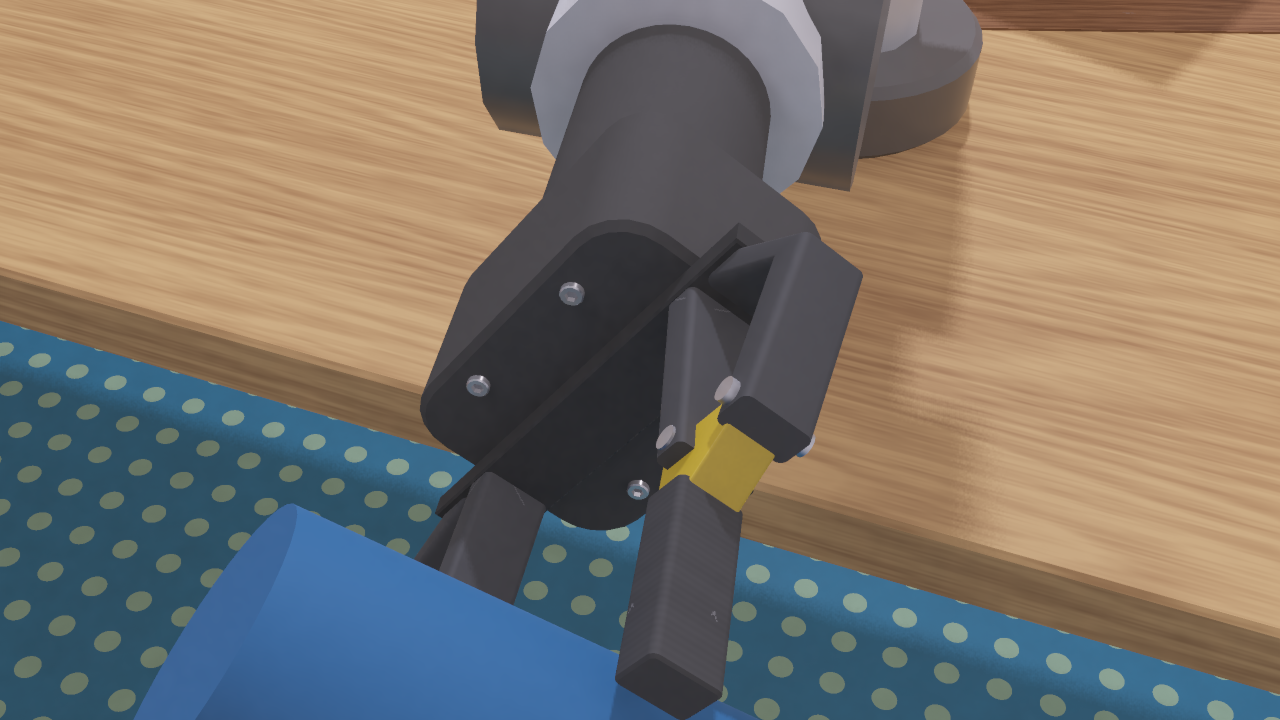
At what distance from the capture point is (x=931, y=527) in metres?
0.434

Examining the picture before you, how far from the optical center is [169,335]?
0.496 m

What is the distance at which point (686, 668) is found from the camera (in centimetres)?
19.1

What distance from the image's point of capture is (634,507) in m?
0.307

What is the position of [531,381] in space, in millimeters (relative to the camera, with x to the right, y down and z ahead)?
(-23, 4, 286)

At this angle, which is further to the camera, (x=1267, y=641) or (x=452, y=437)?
(x=1267, y=641)

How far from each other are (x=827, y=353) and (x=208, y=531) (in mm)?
1508

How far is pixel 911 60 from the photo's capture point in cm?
57.9

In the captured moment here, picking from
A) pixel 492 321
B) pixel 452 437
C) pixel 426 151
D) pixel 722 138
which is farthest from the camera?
pixel 426 151

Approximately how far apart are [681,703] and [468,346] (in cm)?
11.1

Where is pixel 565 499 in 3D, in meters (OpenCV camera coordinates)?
(-0.017, 0.031, 0.309)

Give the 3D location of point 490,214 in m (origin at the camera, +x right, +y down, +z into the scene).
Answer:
(-0.060, -0.058, 0.545)

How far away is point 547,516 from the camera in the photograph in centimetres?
165.8

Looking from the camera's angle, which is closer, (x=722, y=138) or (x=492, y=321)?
(x=492, y=321)

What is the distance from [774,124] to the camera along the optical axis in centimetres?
37.4

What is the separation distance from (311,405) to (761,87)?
22.0 centimetres

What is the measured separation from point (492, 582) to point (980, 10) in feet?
1.655

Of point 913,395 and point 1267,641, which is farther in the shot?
point 913,395

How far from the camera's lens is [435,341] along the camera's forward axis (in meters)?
0.488

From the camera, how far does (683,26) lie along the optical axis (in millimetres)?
355

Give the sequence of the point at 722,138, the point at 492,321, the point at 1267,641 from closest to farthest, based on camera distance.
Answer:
the point at 492,321, the point at 722,138, the point at 1267,641

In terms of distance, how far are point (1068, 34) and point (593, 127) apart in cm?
43.0

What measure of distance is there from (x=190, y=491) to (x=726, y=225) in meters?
1.507
